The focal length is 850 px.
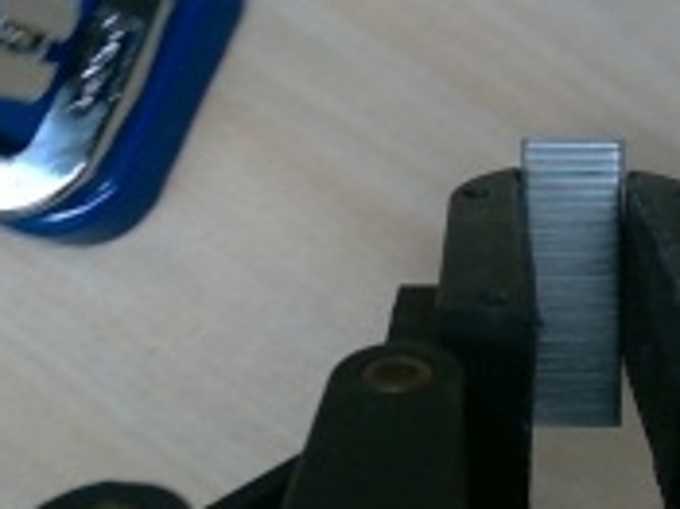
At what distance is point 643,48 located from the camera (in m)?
0.123

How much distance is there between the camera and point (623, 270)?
9.3cm

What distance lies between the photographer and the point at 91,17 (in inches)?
4.91

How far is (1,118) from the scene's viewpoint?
5.16 inches

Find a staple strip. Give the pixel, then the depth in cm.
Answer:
(573, 281), 9.5 cm

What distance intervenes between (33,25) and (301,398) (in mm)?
67

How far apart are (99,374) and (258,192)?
3.9 centimetres

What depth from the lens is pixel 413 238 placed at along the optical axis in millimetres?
132

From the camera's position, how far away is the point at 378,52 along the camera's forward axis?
13.3 cm

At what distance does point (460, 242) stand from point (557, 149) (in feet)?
0.067

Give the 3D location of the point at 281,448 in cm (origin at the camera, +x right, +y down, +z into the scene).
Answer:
(-0.8, 3.0, 13.9)

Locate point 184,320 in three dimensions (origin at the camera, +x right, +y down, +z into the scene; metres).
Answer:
(-0.024, 0.010, 0.142)

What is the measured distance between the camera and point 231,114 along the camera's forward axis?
139 millimetres

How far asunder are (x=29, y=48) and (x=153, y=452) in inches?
2.53

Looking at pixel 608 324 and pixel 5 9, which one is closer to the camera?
pixel 608 324

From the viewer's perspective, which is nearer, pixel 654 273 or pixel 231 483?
pixel 654 273

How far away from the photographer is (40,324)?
14.7 centimetres

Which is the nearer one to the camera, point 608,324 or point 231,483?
point 608,324
